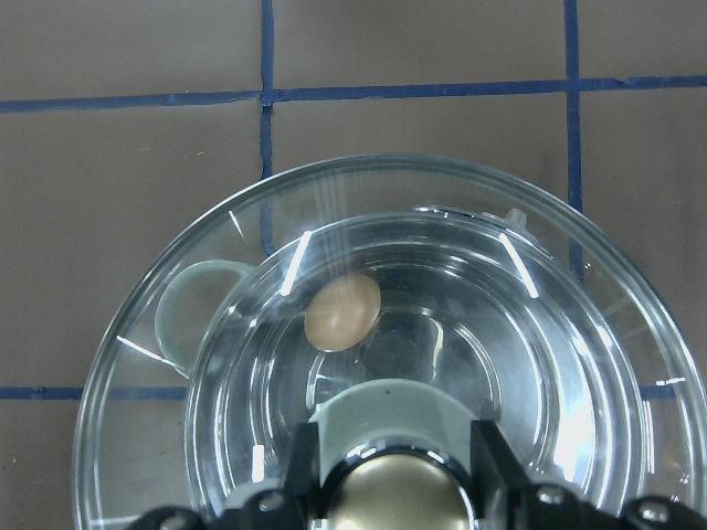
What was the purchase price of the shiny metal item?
The photograph cannot show its price.
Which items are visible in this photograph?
A clear glass bowl or lid, a shiny metal bowl, an egg-like object, pale green round objects, dark gripper parts and a tiled surface are visible.
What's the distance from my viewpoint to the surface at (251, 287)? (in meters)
0.251 m
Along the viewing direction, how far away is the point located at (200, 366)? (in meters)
0.249 m
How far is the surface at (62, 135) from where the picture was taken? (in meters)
0.419 m
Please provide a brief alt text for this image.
A wrist-camera view looking down on shiny metal and clear glass round kitchenware above a brown tiled surface.
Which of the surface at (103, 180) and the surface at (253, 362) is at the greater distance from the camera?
the surface at (103, 180)
